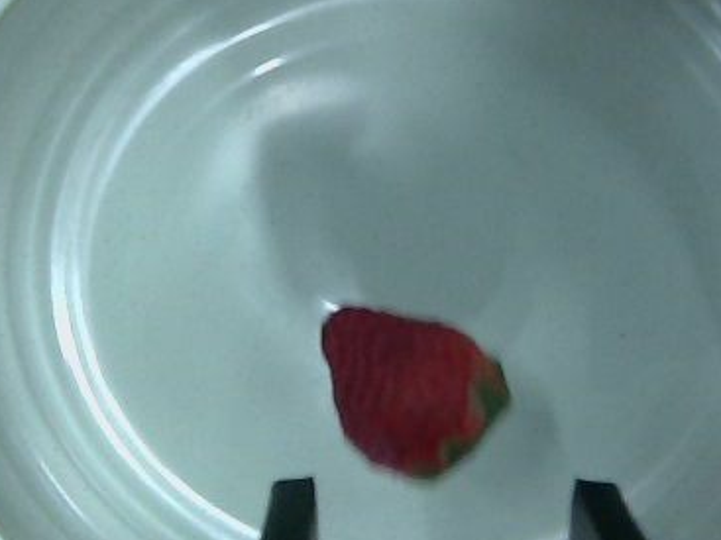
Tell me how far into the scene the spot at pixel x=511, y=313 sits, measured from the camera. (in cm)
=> Along the camera's viewing axis, the spot at pixel x=511, y=313 is 19.8 centimetres out.
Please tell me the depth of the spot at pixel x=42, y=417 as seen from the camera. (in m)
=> The spot at pixel x=42, y=417 lies at roughly 0.205 metres from the camera.
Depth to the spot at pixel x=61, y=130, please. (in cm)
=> The estimated depth of the spot at pixel x=61, y=130 from the camera is 17.9 centimetres.
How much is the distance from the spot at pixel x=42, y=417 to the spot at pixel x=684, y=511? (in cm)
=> The distance separating the spot at pixel x=42, y=417 and the spot at pixel x=684, y=511 is roughly 14.5 centimetres.
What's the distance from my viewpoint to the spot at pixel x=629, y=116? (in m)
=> The distance between the lens and the spot at pixel x=629, y=116 is 0.177 metres.
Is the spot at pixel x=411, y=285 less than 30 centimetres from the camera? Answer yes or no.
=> yes
